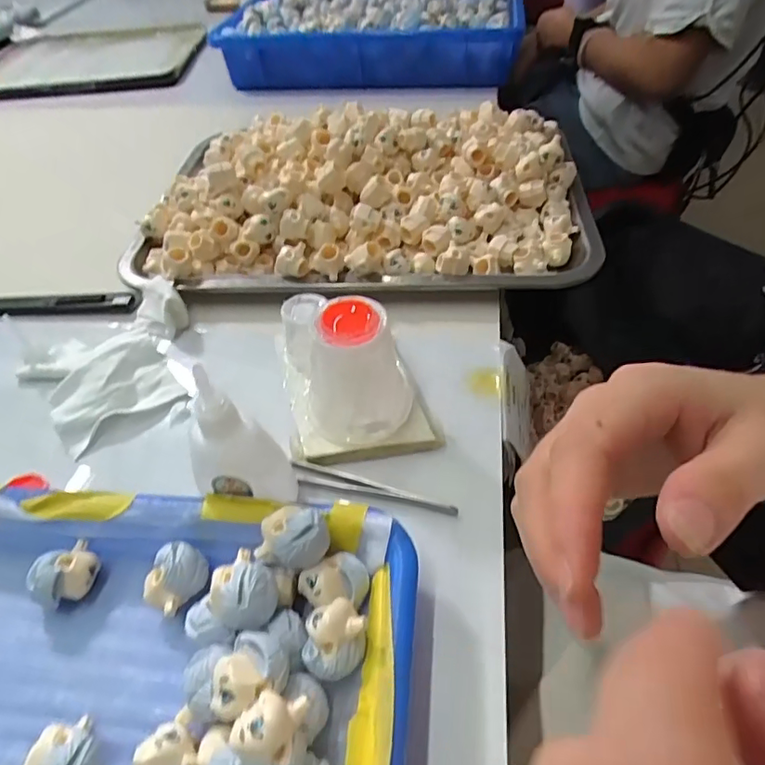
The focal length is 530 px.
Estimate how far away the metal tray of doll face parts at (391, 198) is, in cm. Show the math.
Edge pixels: (119, 259), (605, 259)
Real span ≈ 39.1 cm
Span in the image = 605 − 119 = 486 px
Distance = focal length × real span / span in the image = 530 × 39.1 / 486 = 42.6 cm
